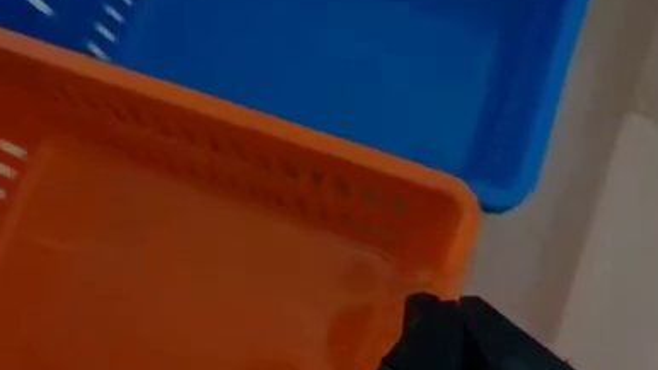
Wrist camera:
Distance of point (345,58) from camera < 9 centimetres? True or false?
False

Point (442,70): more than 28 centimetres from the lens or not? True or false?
False

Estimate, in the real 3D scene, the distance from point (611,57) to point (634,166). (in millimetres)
I'd say 46 millimetres.

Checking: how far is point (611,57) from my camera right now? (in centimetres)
20.9 centimetres, roughly.

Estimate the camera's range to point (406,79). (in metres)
Point (406,79) sits about 0.207 metres away.

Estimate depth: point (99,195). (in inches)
About 7.9 inches.

